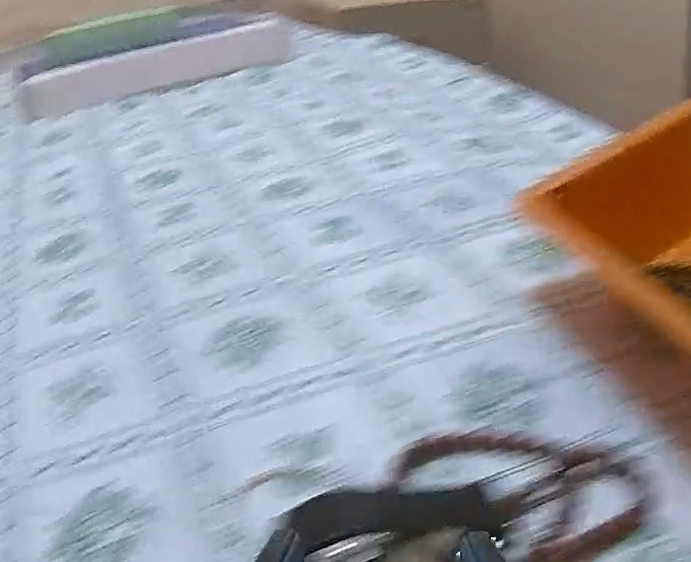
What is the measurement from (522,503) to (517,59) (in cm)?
198.3

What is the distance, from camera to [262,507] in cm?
26.1

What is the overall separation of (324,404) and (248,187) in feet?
0.93

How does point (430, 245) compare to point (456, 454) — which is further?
point (430, 245)

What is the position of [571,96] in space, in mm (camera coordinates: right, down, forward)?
(590, -503, 1851)

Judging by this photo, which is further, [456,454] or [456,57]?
[456,57]

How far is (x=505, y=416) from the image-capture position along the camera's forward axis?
0.29 metres

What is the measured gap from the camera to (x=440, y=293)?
0.39m

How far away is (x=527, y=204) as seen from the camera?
0.35m

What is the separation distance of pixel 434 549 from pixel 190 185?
17.09 inches

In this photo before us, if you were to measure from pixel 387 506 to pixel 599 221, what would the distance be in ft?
0.72

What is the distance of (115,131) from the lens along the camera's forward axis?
75.9cm

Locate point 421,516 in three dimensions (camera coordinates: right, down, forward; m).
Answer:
(0.022, 0.070, 0.211)

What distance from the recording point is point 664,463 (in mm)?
257

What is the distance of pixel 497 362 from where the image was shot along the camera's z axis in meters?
0.33

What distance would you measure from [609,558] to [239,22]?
975mm

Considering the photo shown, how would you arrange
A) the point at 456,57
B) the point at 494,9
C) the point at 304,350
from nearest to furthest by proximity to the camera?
the point at 304,350 < the point at 456,57 < the point at 494,9

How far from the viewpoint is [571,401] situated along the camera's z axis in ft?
0.98

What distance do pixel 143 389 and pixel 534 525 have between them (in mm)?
194

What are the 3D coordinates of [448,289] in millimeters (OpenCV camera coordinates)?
(55, 4, 391)

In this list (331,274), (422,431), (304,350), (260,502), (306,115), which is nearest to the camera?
(260,502)

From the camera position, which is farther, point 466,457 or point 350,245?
point 350,245

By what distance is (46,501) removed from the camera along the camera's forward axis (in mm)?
274
